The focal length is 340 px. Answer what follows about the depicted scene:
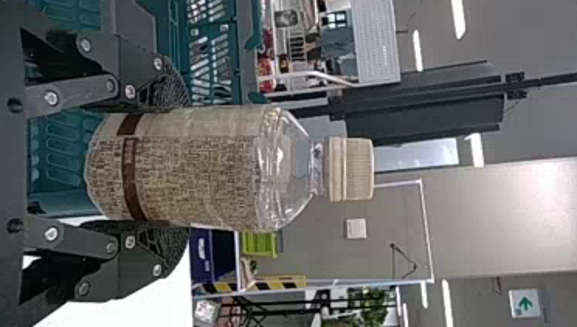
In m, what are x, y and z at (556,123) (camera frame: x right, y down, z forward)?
(2.029, -0.306, 2.421)

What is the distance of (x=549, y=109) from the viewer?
2.492 m

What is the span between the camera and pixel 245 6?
0.581 metres

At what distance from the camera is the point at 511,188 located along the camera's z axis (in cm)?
204.6

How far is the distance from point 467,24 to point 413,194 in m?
3.022

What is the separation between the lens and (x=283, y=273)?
229.8 centimetres

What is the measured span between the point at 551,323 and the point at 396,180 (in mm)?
1695

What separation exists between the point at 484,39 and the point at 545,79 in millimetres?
2646

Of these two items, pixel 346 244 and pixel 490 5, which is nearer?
pixel 346 244

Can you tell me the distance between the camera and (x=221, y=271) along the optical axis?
1.985 metres

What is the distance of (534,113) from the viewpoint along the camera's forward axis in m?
2.687

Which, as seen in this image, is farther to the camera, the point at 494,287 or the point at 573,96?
the point at 494,287

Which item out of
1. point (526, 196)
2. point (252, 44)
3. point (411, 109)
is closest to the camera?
point (252, 44)

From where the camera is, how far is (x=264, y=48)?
5.519ft

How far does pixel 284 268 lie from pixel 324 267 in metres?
0.278

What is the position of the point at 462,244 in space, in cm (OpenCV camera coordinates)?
(111.2, 51.5, 207.6)

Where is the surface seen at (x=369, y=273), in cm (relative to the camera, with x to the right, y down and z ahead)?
(53.2, 71.8, 216.3)

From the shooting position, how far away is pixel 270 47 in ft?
5.549

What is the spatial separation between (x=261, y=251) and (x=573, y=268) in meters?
1.874

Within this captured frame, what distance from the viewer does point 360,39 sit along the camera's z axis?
5.282 feet

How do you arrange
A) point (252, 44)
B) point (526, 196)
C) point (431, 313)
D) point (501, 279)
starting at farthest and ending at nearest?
point (431, 313) > point (501, 279) > point (526, 196) > point (252, 44)

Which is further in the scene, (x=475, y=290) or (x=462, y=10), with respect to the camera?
(x=462, y=10)

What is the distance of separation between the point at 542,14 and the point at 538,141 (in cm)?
102.9
